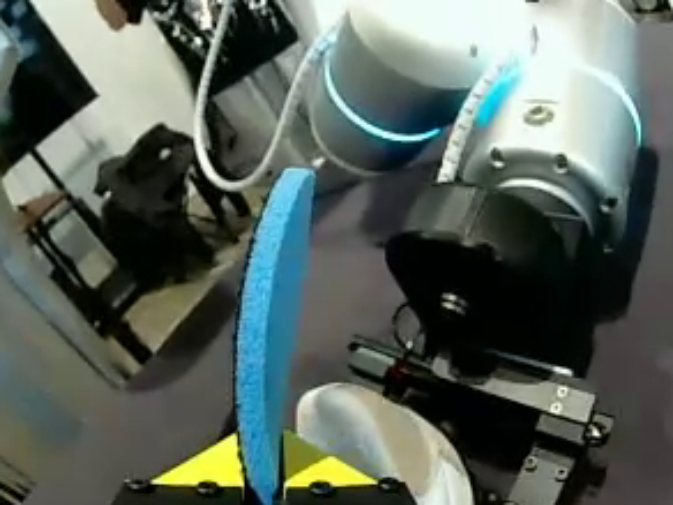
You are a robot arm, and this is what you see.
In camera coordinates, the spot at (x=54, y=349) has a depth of 25.7 inches.
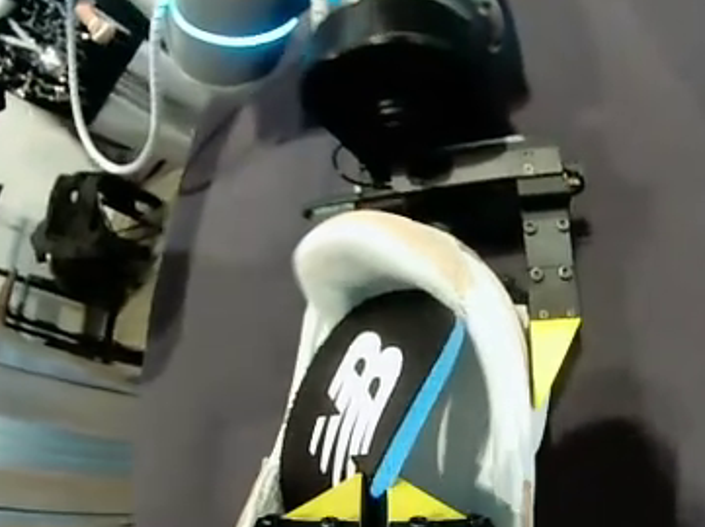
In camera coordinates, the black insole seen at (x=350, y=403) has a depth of 4.5 inches.
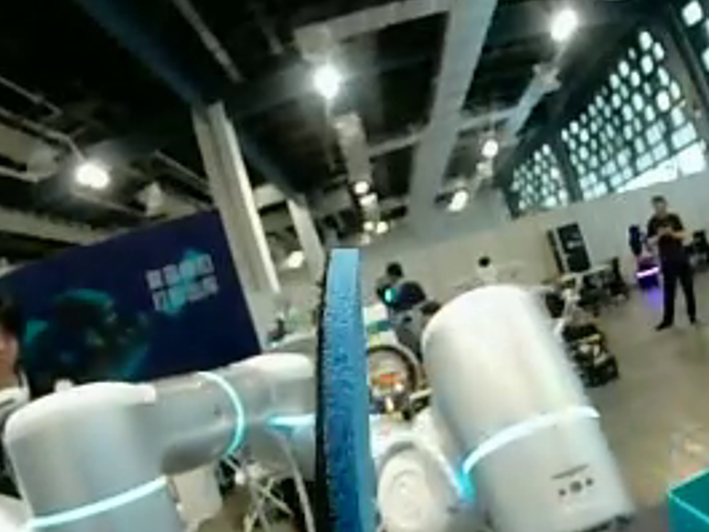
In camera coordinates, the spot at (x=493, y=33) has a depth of 265.9 inches.
